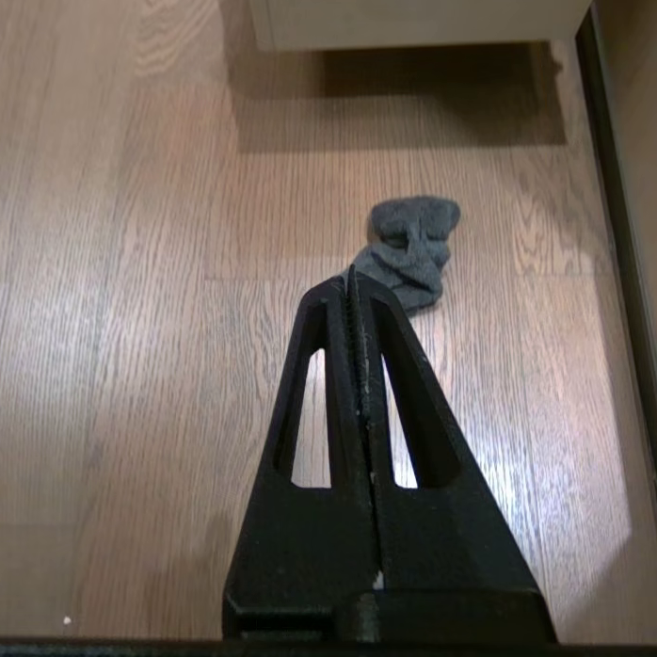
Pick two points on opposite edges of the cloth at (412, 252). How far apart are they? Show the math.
True span ≈ 10.4 cm
Endpoints: (368, 242), (448, 261)
Span in the image = √((448 − 368)² + (261 − 242)²) = 82 px
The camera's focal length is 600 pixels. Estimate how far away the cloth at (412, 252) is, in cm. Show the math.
Depth = focal length × true span / span in the image = 600 × 10.4 / 82 = 76.1 cm
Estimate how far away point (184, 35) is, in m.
0.90
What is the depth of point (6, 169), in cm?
83.8
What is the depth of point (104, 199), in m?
0.81
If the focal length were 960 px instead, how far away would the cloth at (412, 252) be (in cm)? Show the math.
Depth = focal length × true span / span in the image = 960 × 10.4 / 82 = 121.8 cm
